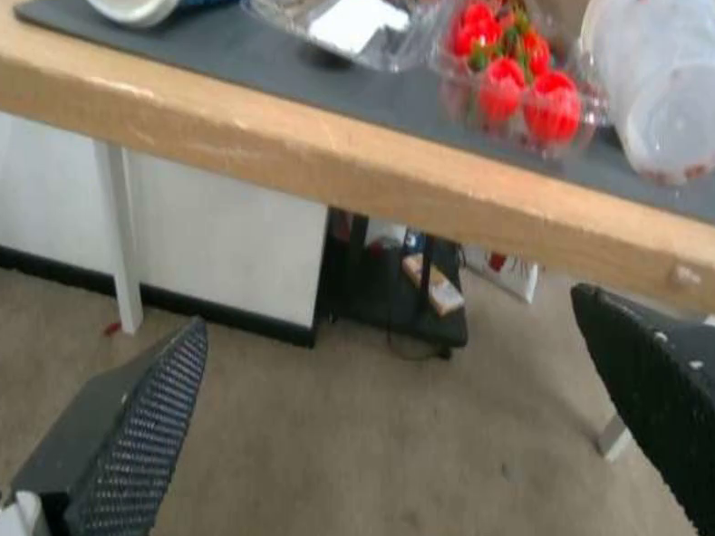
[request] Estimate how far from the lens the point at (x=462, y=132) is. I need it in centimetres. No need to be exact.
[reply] Close to 23 centimetres.
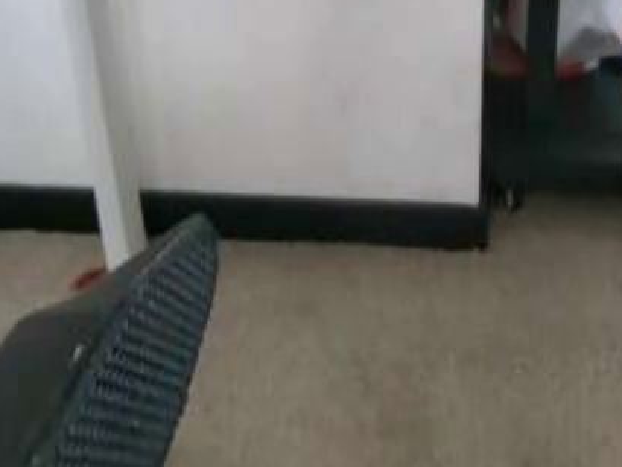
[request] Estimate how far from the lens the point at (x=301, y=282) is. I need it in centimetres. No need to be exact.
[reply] Close to 91 centimetres.
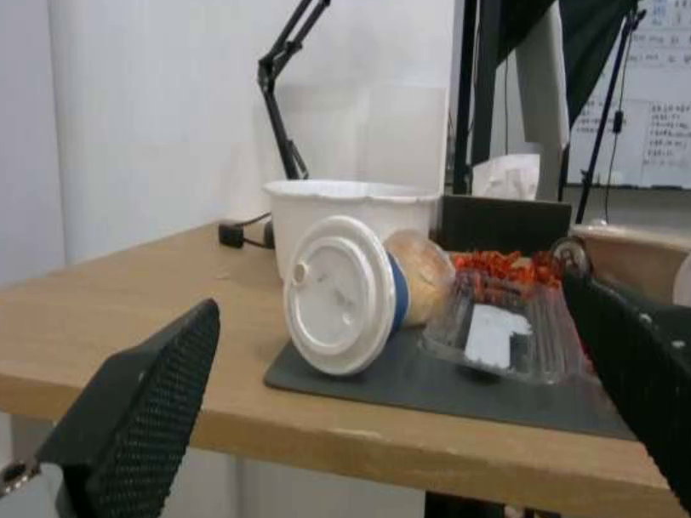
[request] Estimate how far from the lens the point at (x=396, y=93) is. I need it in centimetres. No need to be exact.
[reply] Close to 78 centimetres.
